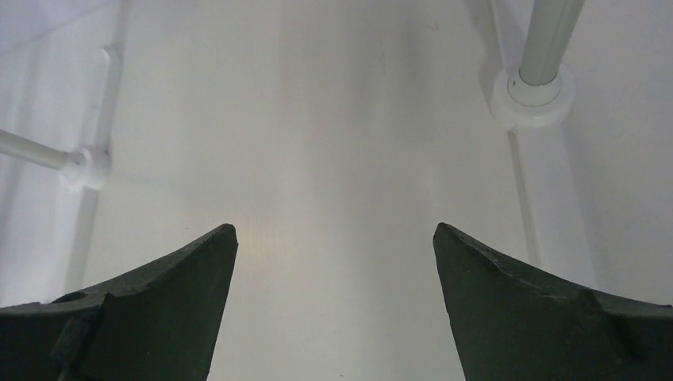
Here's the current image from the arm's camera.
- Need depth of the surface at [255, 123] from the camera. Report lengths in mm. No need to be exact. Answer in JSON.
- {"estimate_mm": 373}
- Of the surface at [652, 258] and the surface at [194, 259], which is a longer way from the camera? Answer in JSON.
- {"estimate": "surface at [652, 258]"}
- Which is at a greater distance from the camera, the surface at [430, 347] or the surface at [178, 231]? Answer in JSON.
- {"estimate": "surface at [178, 231]"}
